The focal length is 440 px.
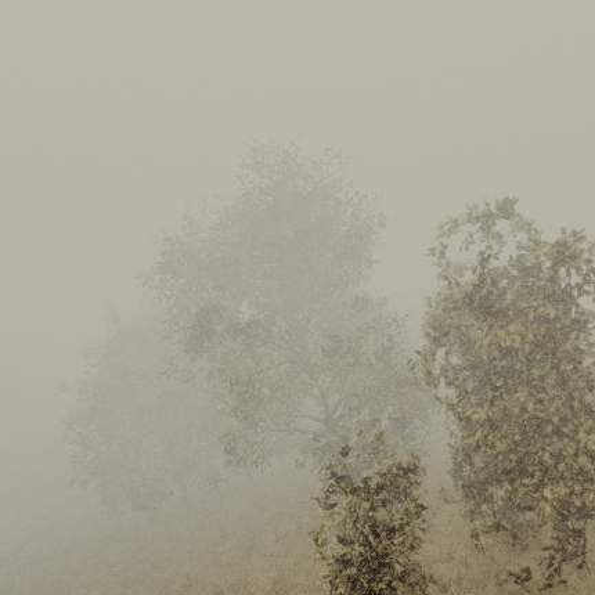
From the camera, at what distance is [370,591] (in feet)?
16.8

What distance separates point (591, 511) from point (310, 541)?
11.3 metres

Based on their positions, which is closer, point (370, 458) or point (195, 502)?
point (370, 458)

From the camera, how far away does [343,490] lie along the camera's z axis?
7768 millimetres

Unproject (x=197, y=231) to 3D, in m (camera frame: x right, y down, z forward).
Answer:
(-4.95, -3.14, 23.20)

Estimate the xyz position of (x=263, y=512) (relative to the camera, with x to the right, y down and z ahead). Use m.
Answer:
(-1.85, 12.30, 24.30)

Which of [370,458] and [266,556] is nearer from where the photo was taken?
[266,556]

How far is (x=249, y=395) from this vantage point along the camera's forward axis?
18808mm

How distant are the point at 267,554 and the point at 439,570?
26.6 ft

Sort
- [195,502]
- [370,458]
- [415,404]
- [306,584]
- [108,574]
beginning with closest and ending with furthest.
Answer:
[306,584] < [370,458] < [415,404] < [108,574] < [195,502]

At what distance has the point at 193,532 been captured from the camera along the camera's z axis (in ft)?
81.0

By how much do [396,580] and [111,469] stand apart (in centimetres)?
3306

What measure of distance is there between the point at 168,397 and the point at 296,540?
62.5 ft

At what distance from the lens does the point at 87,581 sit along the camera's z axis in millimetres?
21364

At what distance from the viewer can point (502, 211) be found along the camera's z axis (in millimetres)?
9582

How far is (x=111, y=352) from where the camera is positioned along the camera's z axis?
34869 millimetres

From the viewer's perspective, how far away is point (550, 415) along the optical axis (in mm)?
7217

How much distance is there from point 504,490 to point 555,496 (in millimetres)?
1024

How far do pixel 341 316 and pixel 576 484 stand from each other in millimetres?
20373

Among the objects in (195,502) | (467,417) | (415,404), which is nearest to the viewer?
(467,417)

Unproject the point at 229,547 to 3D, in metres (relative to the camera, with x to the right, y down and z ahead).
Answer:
(-2.97, 11.12, 18.93)

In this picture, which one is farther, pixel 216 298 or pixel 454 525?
pixel 216 298
